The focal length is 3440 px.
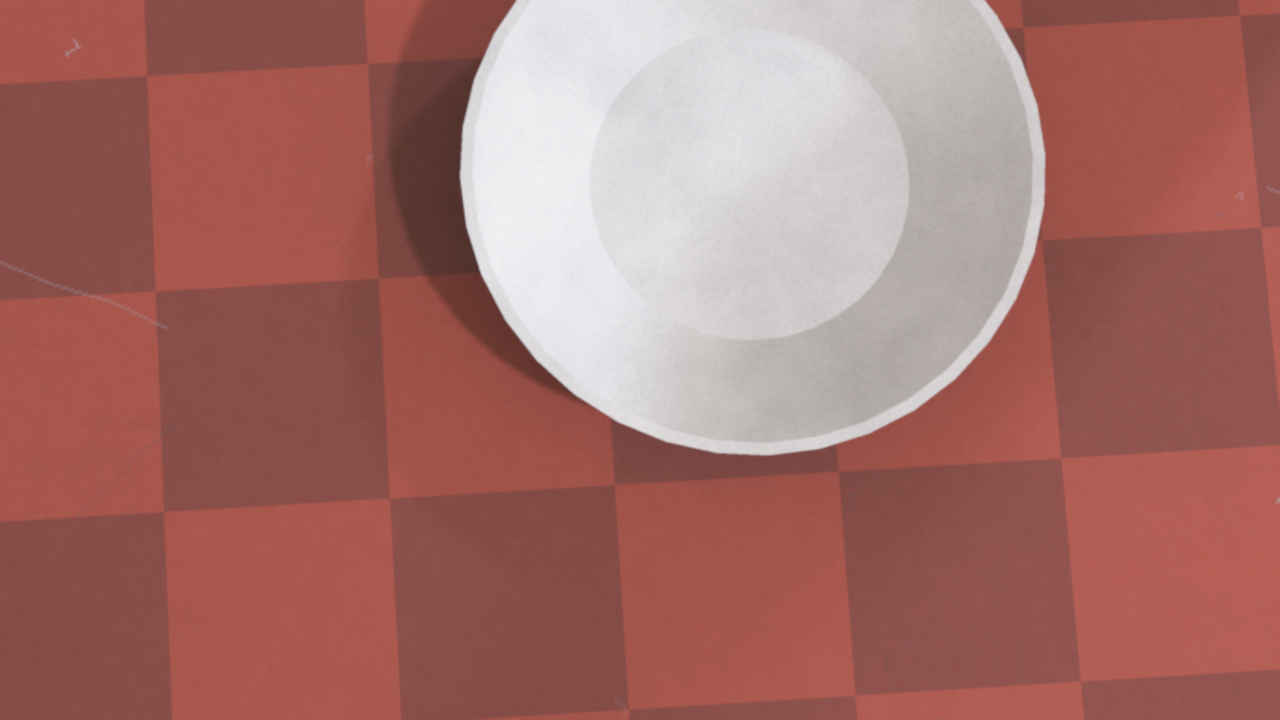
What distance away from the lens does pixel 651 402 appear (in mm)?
835

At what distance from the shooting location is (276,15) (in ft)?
2.853

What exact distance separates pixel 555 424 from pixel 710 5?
0.370 feet

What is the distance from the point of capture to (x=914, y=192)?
0.860m

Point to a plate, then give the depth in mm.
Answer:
(753, 206), 859 mm

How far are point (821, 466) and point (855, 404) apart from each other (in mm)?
23

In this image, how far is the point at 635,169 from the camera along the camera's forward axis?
2.822ft

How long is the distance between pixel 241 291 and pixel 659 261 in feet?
0.342

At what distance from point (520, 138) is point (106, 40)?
10.9cm

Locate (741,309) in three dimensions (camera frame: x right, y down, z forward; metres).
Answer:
(0.025, -0.013, 0.854)

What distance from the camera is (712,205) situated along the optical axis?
85.9 centimetres

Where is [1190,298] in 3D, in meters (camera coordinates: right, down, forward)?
(0.138, -0.015, 0.862)

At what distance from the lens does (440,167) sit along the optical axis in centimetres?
86.3

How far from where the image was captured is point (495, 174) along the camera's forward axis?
845 mm

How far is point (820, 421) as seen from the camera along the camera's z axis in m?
0.834
